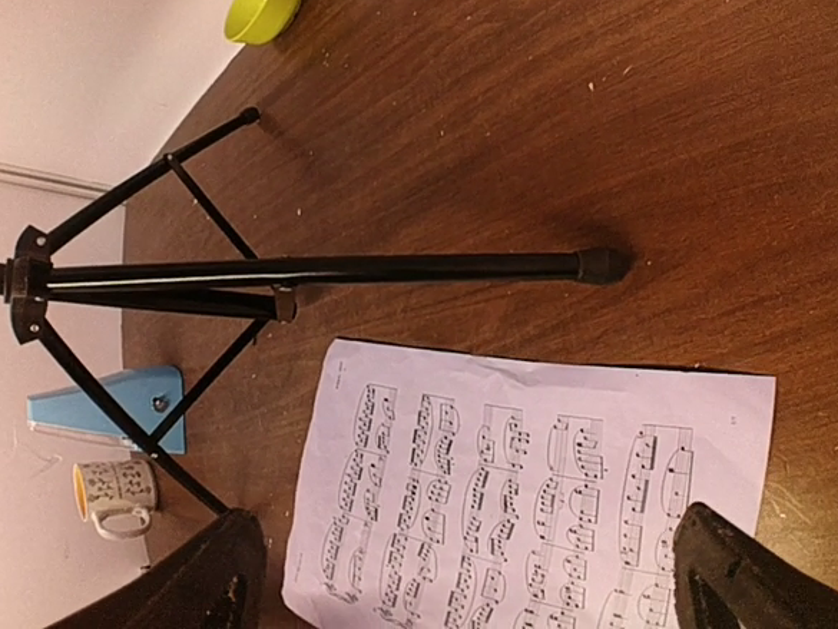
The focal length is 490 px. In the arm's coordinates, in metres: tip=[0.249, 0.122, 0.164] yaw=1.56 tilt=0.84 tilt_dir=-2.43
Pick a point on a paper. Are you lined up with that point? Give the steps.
Paper: at (479, 492)
Going straight down, the gripper lands at: (657, 437)
Offset right in the image ≈ -0.106 m
Offset up in the image ≈ -0.036 m
Image right, in the arm's axes = (cos(yaw), sin(yaw)) = (cos(1.56), sin(1.56)) = (0.011, 1.000)
Image up, in the arm's axes = (-sin(yaw), cos(yaw)) = (-1.000, 0.011)
Move = offset right × image right + offset up × image up = -0.106 × (0.011, 1.000) + (-0.036) × (-1.000, 0.011) = (0.035, -0.106) m
Goal = tip + move = (0.249, 0.122) + (0.035, -0.106) = (0.284, 0.016) m
Distance to move = √(0.035² + (-0.106)²) = 0.112 m
Lined up (within 0.02 m)? 0.112 ≥ 0.02, so no
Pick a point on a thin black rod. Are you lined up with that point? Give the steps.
Thin black rod: at (254, 328)
Going straight down, the gripper lands at: (657, 437)
Offset right in the image ≈ -0.283 m
Offset up in the image ≈ 0.068 m
Image right, in the arm's axes = (cos(yaw), sin(yaw)) = (cos(1.56), sin(1.56)) = (0.011, 1.000)
Image up, in the arm's axes = (-sin(yaw), cos(yaw)) = (-1.000, 0.011)
Move = offset right × image right + offset up × image up = -0.283 × (0.011, 1.000) + 0.068 × (-1.000, 0.011) = (-0.071, -0.282) m
Goal = tip + move = (0.249, 0.122) + (-0.071, -0.282) = (0.178, -0.160) m
Distance to move = √((-0.071)² + (-0.282)²) = 0.291 m
Lined up (within 0.02 m)? 0.291 ≥ 0.02, so no
